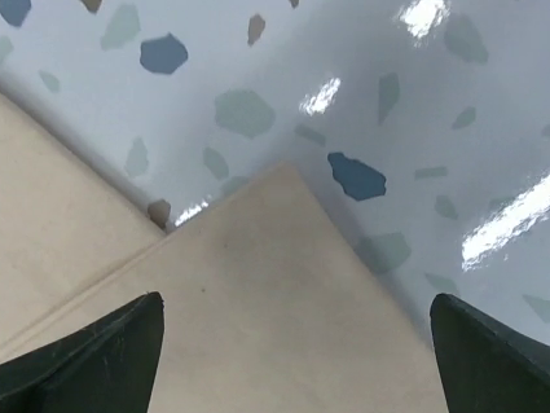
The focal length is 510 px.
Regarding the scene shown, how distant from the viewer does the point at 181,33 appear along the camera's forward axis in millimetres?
166

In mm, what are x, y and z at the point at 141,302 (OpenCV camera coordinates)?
(-35, 25, 135)

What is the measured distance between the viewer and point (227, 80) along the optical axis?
6.58 inches

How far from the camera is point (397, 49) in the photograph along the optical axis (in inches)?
6.18

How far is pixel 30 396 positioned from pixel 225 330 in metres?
0.117

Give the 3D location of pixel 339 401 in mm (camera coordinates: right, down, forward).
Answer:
(25, 76, 191)

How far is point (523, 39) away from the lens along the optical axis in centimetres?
15.1

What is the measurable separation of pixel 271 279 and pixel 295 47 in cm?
7.9

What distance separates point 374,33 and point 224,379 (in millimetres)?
136

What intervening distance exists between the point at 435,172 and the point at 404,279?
0.038m

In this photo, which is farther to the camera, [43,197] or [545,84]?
[43,197]

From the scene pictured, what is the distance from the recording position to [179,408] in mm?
203

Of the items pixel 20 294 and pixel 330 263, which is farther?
pixel 20 294

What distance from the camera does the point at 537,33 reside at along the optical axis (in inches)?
5.91

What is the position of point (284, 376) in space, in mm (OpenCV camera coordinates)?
(4, 65, 192)

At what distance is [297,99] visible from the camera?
16.5cm

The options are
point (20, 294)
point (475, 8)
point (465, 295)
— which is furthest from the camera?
point (20, 294)

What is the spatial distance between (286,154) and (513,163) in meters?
0.073

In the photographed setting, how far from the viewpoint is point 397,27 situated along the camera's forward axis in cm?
15.6

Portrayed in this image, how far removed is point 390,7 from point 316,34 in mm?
23

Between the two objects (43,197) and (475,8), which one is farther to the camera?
(43,197)

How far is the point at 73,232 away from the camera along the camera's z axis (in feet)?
0.625

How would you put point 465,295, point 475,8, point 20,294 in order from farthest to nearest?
point 20,294, point 465,295, point 475,8
